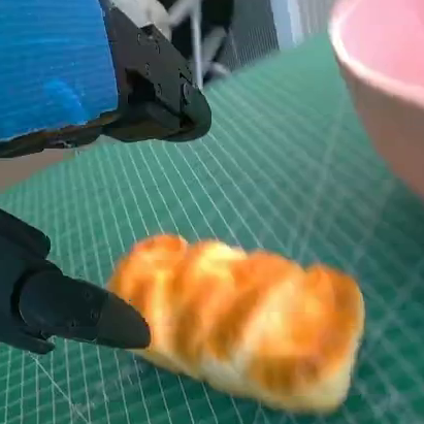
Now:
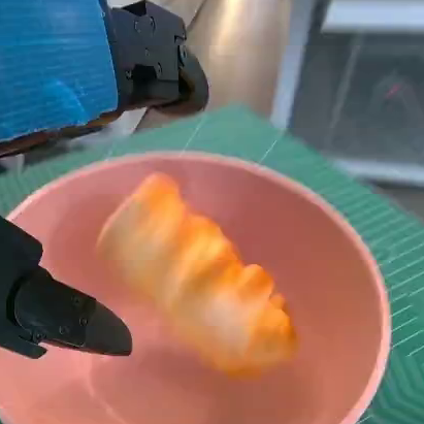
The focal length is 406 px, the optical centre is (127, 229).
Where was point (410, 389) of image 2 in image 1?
out of view
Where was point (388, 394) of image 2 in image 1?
out of view
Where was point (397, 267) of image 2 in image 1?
out of view
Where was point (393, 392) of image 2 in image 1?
out of view
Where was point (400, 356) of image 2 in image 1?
out of view
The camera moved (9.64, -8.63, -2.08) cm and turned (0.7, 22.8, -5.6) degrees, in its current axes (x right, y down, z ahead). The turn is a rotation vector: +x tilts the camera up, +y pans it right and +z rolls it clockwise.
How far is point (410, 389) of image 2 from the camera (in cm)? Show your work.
Same point in image 1: out of view, so can't triangulate
Estimated depth ~ 24.0 cm
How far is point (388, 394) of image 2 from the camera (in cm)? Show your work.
Same point in image 1: out of view, so can't triangulate
Estimated depth ~ 23.9 cm
